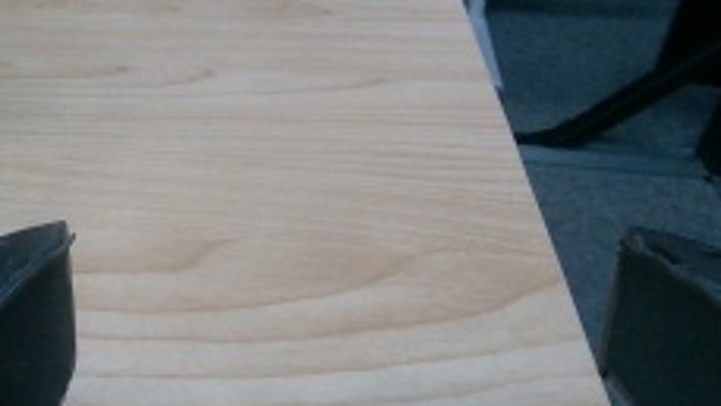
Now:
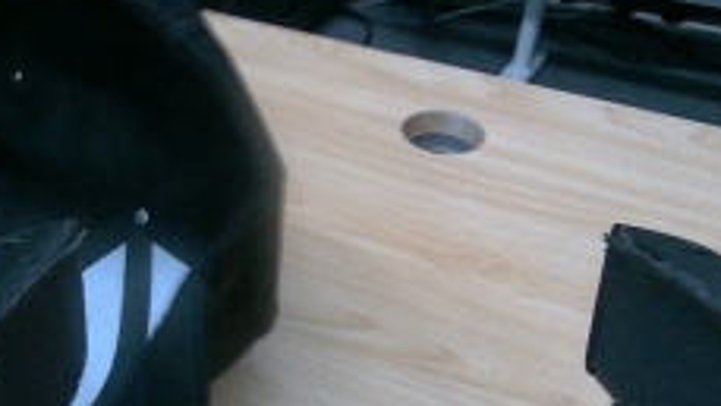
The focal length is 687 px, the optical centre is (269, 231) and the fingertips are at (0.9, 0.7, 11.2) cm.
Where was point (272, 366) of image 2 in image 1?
out of view
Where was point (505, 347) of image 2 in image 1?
[59, 48]
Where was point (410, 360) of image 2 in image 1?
out of view
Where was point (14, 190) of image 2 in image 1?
out of view
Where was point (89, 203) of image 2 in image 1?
out of view
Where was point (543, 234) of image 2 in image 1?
out of view
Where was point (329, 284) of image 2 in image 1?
out of view
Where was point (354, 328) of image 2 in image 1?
out of view
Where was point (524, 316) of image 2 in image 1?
[81, 27]
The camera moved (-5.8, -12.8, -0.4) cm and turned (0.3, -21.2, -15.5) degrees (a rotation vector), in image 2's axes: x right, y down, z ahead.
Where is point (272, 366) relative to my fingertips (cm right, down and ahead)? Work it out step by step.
Same point in image 1: out of view, so can't triangulate
Depth ≈ 28.5 cm
Right of the camera = (x - centre x) · depth / focal length = (272 - 269) · 28.5 / 687 = 0.1 cm
Down from the camera = (y - centre y) · depth / focal length = (366 - 231) · 28.5 / 687 = 5.6 cm
Offset = (right, down, depth) - fingertips = (0.1, 5.6, 28.5) - (0.9, 0.7, 11.2) = (-0.8, 4.9, 17.3) cm
Would closing now pinch that exact spot? no
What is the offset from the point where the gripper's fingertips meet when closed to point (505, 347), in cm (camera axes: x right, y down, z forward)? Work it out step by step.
Same point in image 1: (59, 48)
Lens distortion: small
With the camera's turn undone = (59, 48) rotated by (-0.3, 21.2, 15.5) degrees = (370, 43)
Parallax in y = 43 - 347 = -304 px
Pixels from centre = 43 - 231 = -188 px
Depth = (focal length · move down - pixels from centre · move ahead) / parallax = (687 · (-12.8) - (-188) · (-0.4)) / (-304) = (-8793.6 - 75.2) / (-304) = -8868.8 / (-304) = 29.2 cm
Right of the camera = (x - centre x) · depth / focal length = (505 - 269) · 29.2 / 687 = 10.0 cm
Down from the camera = (y - centre y) · depth / focal length = (347 - 231) · 29.2 / 687 = 4.9 cm
Offset = (right, down, depth) - fingertips = (10.0, 4.9, 29.2) - (0.9, 0.7, 11.2) = (9.1, 4.2, 18.0) cm
Would closing now pinch that exact spot? no
